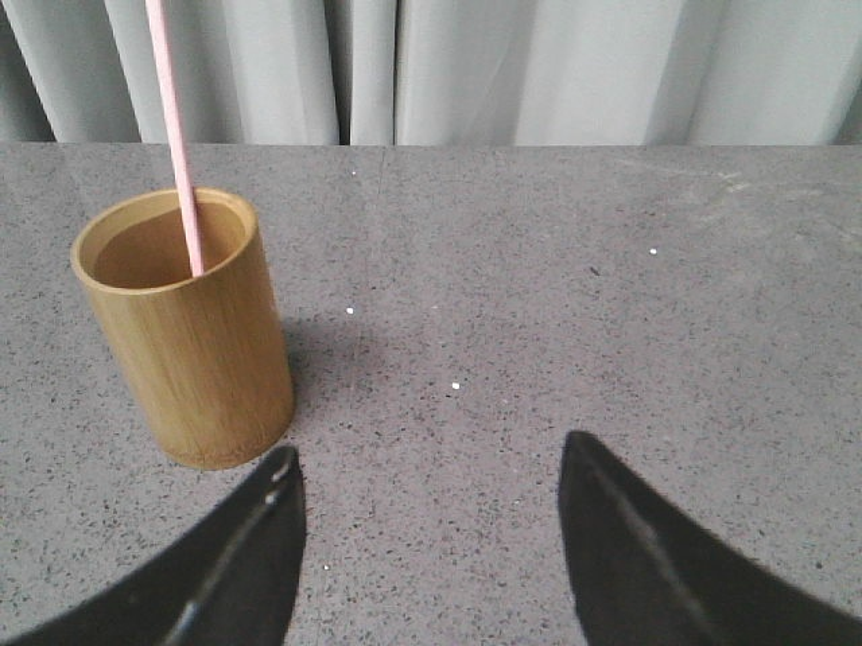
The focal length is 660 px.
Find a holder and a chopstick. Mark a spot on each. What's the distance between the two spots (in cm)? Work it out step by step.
Holder: pixel (187, 331), depth ≈ 28.6 cm
Chopstick: pixel (177, 136), depth ≈ 31.7 cm
Difference across the image ≈ 9.3 cm
Depth difference = 31.7 - 28.6 = 3.1 cm
Distance = sqrt(difference across the image^2 + depth difference^2) = sqrt(9.3^2 + 3.1^2) = 9.8 cm
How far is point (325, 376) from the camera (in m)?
0.408
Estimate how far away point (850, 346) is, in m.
0.425
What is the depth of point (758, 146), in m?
0.624
